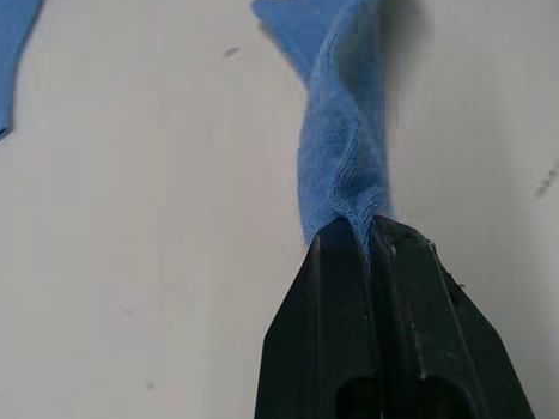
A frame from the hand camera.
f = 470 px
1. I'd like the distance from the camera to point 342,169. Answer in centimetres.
10.7 cm
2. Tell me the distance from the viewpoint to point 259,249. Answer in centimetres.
15.0 cm
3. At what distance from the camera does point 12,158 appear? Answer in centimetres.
25.3 cm
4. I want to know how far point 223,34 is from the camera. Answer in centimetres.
22.4 cm
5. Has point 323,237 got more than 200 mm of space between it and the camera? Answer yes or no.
no
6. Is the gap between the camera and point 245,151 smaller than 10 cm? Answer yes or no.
no
